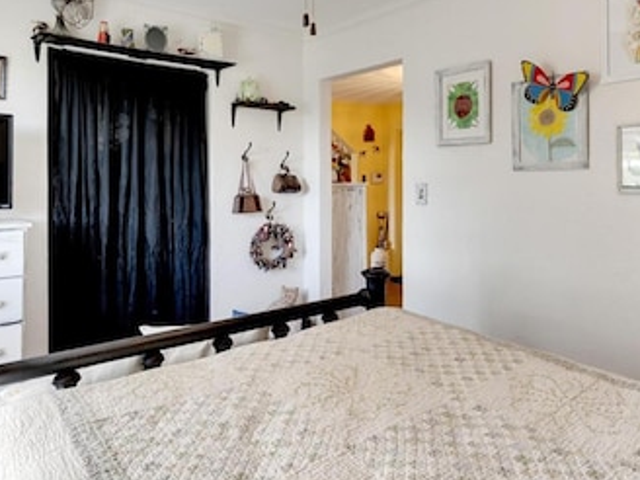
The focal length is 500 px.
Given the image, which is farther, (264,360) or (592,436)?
(264,360)

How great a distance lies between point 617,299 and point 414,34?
1.84 meters

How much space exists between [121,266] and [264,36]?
186cm

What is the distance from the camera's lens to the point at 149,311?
313cm

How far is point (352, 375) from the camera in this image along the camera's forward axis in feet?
4.86

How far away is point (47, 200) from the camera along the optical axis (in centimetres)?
272

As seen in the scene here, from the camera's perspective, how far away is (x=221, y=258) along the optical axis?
343cm

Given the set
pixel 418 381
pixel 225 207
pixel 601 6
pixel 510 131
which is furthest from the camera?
pixel 225 207

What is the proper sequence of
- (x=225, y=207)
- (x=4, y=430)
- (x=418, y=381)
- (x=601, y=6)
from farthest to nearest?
(x=225, y=207)
(x=601, y=6)
(x=418, y=381)
(x=4, y=430)

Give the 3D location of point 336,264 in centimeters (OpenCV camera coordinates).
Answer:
(17, 21, 487)

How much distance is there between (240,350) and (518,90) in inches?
73.5

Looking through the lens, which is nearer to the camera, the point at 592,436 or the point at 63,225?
the point at 592,436

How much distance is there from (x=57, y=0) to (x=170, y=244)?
1.51 metres

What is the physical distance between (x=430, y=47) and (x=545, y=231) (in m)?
1.26

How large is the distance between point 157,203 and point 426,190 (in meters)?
1.66

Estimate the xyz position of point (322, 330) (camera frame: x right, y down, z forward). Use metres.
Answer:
(0.01, 0.31, 1.83)

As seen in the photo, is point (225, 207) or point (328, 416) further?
point (225, 207)

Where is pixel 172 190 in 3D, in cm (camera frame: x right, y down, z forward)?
(-93, -33, 318)

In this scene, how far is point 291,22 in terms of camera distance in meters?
3.44

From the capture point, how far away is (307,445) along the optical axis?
113cm

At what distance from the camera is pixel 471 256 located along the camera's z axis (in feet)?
9.13

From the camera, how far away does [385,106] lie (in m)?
6.39

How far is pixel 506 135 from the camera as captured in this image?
8.36 ft
